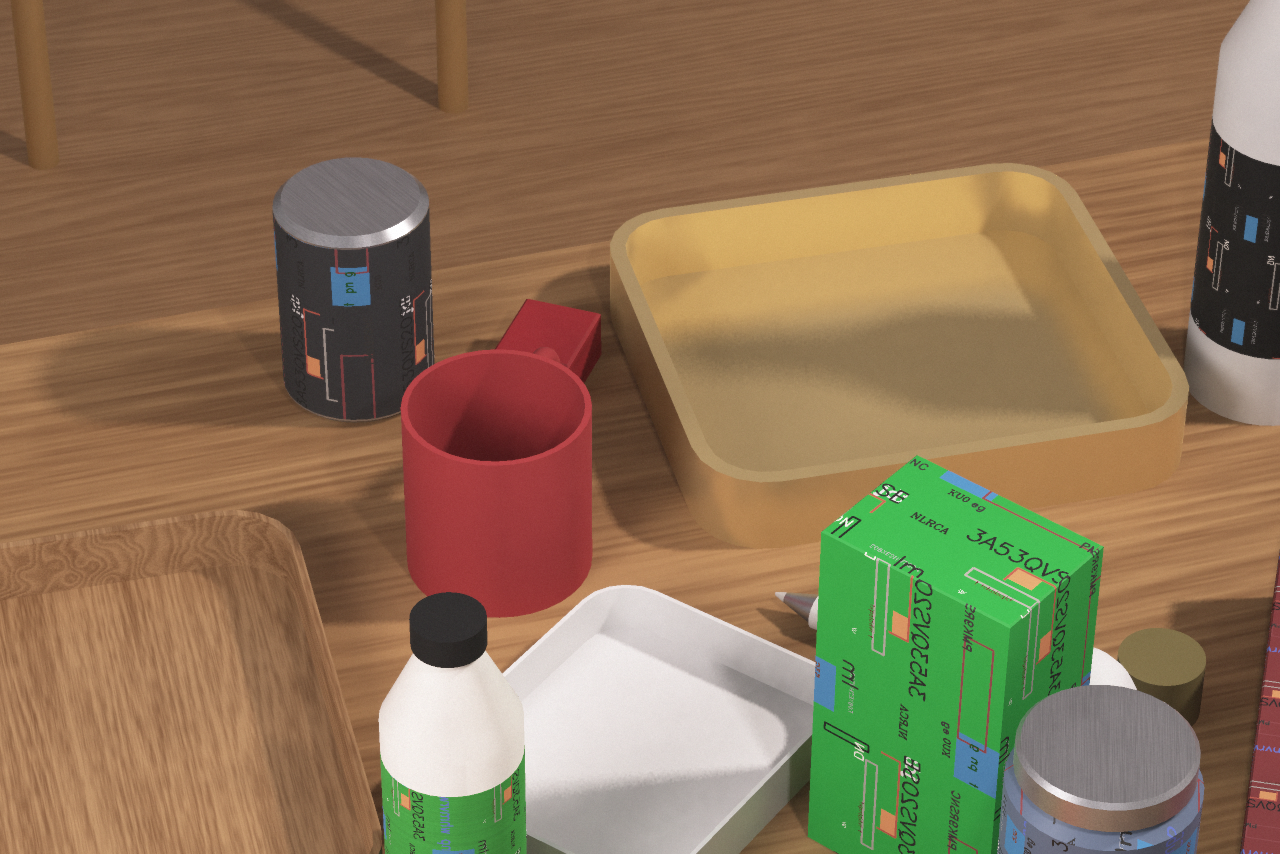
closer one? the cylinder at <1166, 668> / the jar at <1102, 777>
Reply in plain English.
In this photo, of the cylinder at <1166, 668> and the jar at <1102, 777>, the one closer to the camera is the jar.

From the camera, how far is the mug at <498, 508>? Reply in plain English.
The mug at <498, 508> appears at a camera distance of 170cm.

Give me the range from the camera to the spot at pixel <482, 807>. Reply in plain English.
From the viewpoint of this photo, the spot at pixel <482, 807> is 151cm away.

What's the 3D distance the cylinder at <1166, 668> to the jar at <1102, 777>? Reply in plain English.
Straight-line distance, the cylinder at <1166, 668> to the jar at <1102, 777>: 24cm.

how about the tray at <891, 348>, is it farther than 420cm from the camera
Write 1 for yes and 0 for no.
0

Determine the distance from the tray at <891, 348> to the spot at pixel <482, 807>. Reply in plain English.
The distance from the tray at <891, 348> to the spot at pixel <482, 807> is 47cm.

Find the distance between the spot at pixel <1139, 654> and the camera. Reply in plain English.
The range from the camera to the spot at pixel <1139, 654> is 168cm.

